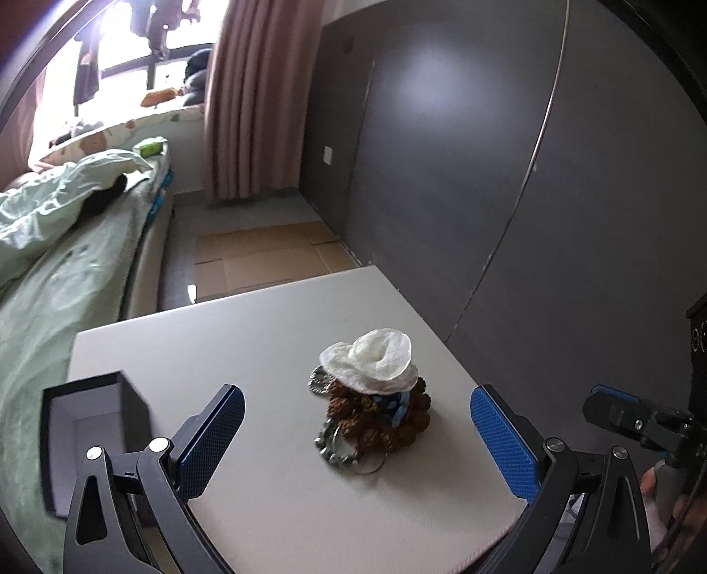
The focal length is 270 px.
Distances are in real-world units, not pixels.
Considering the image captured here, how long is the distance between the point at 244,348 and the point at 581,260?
57.5 cm

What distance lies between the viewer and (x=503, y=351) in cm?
60.0

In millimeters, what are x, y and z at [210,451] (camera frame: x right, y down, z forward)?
(-49, 49, 73)

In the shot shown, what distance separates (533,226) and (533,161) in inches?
5.56

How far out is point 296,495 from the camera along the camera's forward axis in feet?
0.554

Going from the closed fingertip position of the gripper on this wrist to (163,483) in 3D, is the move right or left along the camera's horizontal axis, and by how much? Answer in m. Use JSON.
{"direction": "left", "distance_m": 0.049}

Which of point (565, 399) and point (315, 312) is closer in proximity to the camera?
point (315, 312)

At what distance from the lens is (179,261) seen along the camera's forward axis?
1023 millimetres

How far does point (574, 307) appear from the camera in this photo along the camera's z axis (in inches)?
16.28

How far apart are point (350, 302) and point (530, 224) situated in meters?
0.436

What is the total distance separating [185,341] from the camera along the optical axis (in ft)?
0.820

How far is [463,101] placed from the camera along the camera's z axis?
1.659 ft

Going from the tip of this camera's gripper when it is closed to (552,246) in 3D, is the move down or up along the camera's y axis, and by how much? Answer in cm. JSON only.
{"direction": "up", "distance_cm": 15.9}

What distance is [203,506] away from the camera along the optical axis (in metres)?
0.142

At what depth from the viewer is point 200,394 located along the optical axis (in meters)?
0.213

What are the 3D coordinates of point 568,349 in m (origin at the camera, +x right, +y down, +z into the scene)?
(0.443, 0.087, 0.436)

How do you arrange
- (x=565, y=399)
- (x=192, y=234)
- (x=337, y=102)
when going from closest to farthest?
(x=565, y=399)
(x=337, y=102)
(x=192, y=234)

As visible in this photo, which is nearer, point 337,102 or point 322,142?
point 337,102

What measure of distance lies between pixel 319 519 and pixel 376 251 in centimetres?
96.1

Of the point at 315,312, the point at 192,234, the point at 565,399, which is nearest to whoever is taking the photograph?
the point at 315,312

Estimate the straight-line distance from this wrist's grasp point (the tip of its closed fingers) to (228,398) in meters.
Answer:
0.062

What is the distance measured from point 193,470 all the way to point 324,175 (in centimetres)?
146.0

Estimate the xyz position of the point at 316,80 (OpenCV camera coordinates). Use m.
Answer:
(-0.228, -1.297, 1.143)

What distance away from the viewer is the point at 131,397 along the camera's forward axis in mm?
151

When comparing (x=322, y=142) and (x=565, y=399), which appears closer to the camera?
(x=565, y=399)

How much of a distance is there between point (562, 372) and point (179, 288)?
1.248 metres

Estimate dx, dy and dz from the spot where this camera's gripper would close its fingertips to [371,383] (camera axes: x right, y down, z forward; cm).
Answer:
(1.2, 2.3, 6.9)
